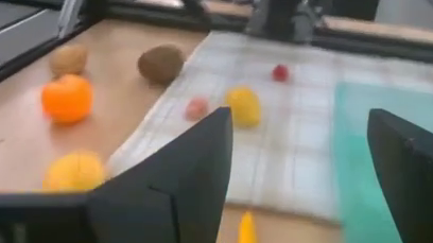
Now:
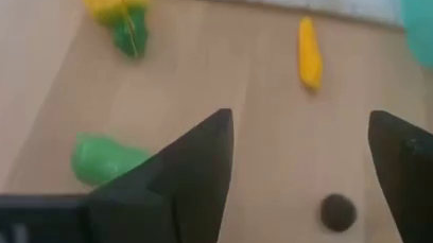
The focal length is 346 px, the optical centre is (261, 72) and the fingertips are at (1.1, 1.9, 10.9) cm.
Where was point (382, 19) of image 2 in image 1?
[320, 214]
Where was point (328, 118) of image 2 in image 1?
out of view
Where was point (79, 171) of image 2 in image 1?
out of view
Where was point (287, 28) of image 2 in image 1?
[229, 221]
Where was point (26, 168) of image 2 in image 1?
out of view
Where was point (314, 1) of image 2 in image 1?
[256, 197]
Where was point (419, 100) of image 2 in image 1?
out of view
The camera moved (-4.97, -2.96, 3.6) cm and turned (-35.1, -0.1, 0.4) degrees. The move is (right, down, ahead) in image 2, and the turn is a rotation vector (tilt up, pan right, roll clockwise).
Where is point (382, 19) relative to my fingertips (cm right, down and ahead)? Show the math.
Same point in image 1: (320, 214)
Lens distortion: small
With the camera's turn undone = (320, 214) rotated by (35.1, 0.1, -0.4) degrees = (318, -7)
Disparity in x = 318 - 382 = -64 px
Pixels from centre = 318 - 261 = 57 px
Depth = (focal length × move right - pixels from centre × move ahead) / disparity = (346 × (-4.97) - 57 × 3.6) / (-64) = (-1719.62 - 205.2) / (-64) = -1924.82 / (-64) = 30.1 cm
Right of the camera = (x - centre x) × depth / focal length = (382 - 261) × 30.1 / 346 = 10.5 cm
Down from the camera = (y - centre y) × depth / focal length = (19 - 72) × 30.1 / 346 = -4.6 cm
Offset = (right, down, depth) - fingertips = (10.5, -4.6, 30.1) - (1.1, 1.9, 10.9) = (9.4, -6.5, 19.2) cm
Between the fingers? no
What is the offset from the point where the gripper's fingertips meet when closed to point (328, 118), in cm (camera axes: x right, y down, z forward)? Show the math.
Same point in image 1: out of view, so can't triangulate
Depth ≈ 26.2 cm
Right of the camera = (x - centre x) × depth / focal length = (328 - 261) × 26.2 / 346 = 5.1 cm
Down from the camera = (y - centre y) × depth / focal length = (118 - 72) × 26.2 / 346 = 3.5 cm
Offset = (right, down, depth) - fingertips = (5.1, 3.5, 26.2) - (1.1, 1.9, 10.9) = (4.0, 1.6, 15.3) cm
Between the fingers? no
